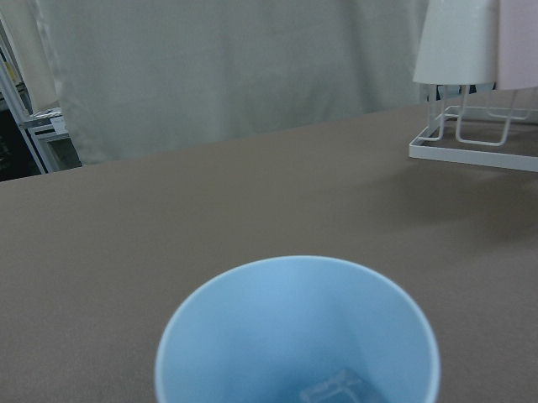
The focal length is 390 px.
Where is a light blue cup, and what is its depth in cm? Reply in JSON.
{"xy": [267, 333], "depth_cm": 17.9}
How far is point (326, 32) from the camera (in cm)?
89.6
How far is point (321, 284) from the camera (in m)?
0.173
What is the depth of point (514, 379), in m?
0.274
